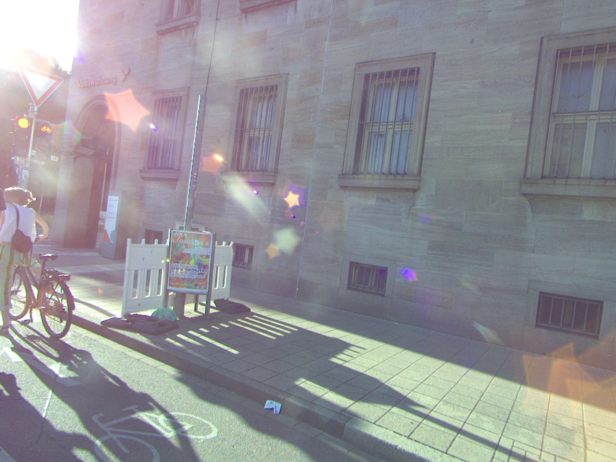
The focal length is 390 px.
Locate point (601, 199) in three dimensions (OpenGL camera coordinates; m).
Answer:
(4.19, 0.44, -5.41)

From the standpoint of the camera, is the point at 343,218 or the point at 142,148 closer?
the point at 343,218

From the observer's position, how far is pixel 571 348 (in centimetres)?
550

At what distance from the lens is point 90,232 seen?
1504cm

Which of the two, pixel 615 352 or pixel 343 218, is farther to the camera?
pixel 343 218

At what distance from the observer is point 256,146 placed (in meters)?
9.51

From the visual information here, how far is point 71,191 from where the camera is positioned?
1422cm

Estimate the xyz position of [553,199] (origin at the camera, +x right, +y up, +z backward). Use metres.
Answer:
(3.71, 0.47, -5.76)

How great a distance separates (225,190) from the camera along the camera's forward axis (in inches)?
389

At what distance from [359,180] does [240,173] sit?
316cm

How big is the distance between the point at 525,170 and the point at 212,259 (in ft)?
16.5

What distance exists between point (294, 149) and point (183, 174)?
11.9 ft

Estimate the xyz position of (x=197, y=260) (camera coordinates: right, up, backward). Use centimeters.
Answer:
(-162, -42, -589)

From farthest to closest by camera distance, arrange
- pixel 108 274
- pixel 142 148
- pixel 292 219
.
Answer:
pixel 142 148
pixel 108 274
pixel 292 219

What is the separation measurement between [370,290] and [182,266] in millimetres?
3454

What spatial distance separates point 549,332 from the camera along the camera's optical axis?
5.66m

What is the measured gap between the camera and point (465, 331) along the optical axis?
6.35 meters

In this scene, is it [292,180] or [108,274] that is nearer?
[292,180]

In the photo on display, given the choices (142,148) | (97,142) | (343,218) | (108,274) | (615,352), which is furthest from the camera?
(97,142)

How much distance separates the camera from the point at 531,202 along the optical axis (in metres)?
5.97

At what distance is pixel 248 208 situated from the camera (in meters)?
9.38

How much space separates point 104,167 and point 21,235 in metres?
11.4

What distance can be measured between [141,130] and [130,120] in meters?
0.71
